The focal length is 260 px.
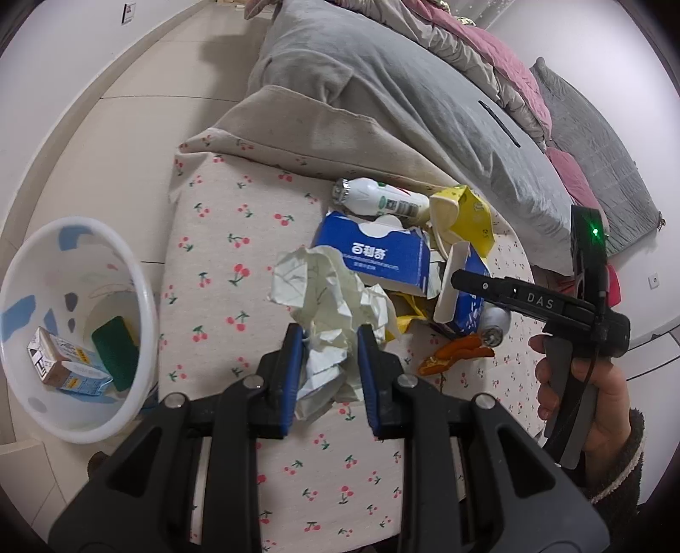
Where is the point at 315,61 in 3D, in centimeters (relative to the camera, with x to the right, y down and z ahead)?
(-1.2, -17.2, 16.8)

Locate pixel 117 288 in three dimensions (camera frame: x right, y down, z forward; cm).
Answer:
(-28.8, 2.7, 26.9)

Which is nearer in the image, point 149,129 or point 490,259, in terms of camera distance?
point 490,259

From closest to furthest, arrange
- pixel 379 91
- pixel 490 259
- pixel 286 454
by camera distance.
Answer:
pixel 286 454 → pixel 379 91 → pixel 490 259

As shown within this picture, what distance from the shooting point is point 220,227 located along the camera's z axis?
0.195m

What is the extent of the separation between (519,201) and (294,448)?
506 millimetres

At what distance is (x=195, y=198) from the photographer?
7.51 inches

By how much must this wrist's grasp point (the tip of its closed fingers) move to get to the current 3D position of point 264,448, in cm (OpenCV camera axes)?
(-4.5, 9.0, 1.7)

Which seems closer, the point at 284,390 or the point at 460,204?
the point at 284,390

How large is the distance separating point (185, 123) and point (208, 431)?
2.607ft

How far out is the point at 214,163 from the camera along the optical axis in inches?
8.19

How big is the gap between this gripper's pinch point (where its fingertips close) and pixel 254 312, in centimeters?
7.7

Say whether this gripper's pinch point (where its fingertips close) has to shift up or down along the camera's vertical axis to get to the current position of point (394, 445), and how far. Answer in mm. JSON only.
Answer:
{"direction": "down", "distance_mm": 120}

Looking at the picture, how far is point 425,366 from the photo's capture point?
0.218 meters

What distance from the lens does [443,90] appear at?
242 millimetres

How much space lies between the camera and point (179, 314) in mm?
157

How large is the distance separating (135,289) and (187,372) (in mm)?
72

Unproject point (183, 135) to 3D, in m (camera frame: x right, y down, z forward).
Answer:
(-0.399, -0.365, 0.567)

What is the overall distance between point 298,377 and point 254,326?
0.327 ft

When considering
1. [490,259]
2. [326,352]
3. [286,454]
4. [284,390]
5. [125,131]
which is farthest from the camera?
[125,131]

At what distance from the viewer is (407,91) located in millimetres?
213

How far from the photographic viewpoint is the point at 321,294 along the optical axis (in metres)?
0.122

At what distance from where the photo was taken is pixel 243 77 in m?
0.759

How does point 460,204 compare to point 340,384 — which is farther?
point 460,204

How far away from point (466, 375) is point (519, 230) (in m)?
0.412

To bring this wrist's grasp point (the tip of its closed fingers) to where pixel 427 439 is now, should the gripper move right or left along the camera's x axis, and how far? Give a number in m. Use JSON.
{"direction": "right", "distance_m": 0.024}

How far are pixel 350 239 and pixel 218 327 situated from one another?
0.125 metres
